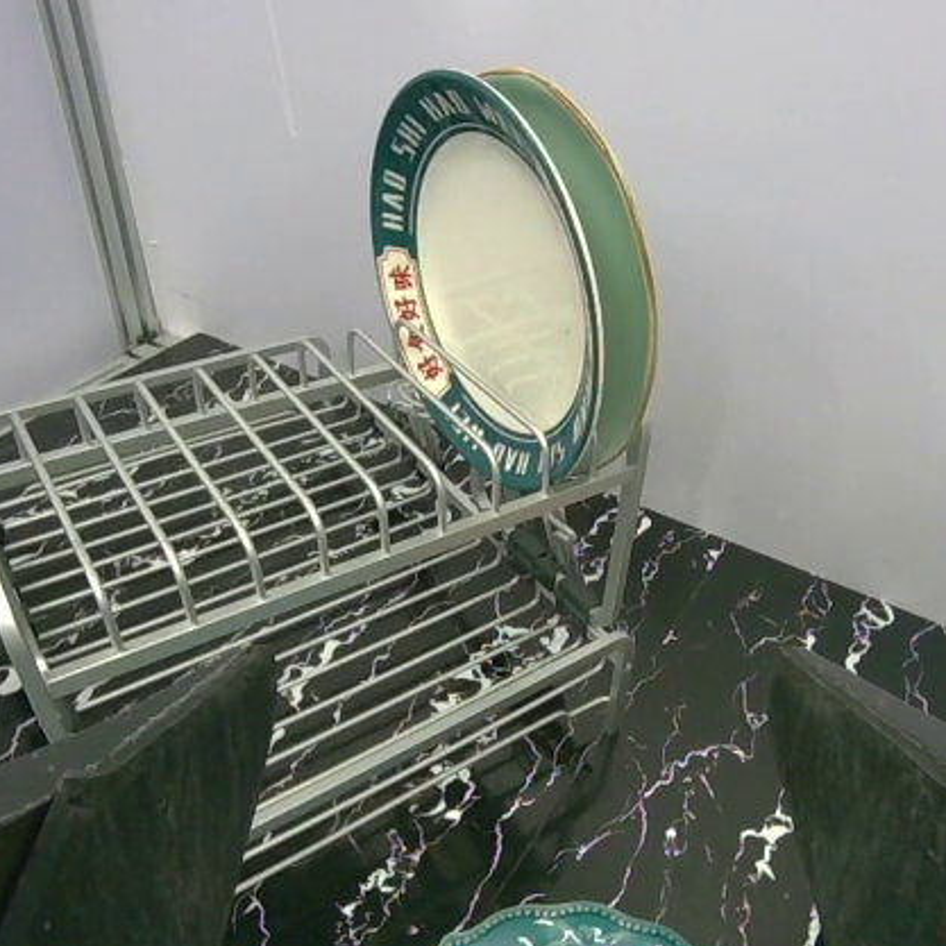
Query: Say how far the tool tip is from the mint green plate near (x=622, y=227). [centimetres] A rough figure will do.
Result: 26 centimetres
